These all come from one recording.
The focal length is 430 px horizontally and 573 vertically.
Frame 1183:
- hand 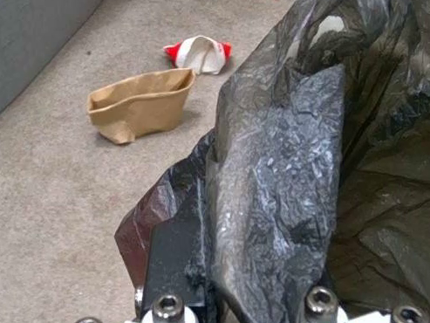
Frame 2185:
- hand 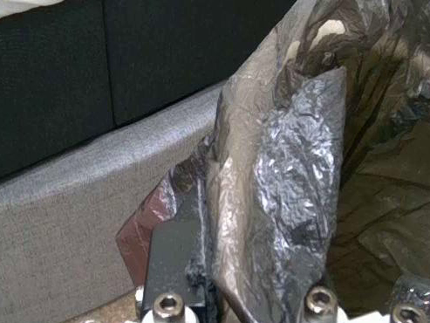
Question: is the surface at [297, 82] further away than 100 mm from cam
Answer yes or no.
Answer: Yes.

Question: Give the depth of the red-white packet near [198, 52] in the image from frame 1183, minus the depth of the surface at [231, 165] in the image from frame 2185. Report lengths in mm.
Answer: 728 mm.

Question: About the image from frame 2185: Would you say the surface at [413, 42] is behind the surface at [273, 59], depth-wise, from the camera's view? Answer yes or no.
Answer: Yes.

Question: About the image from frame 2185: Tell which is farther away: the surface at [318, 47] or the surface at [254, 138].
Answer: The surface at [318, 47].

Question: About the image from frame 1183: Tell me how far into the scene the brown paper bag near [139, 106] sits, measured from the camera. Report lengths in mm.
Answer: ~726 mm.

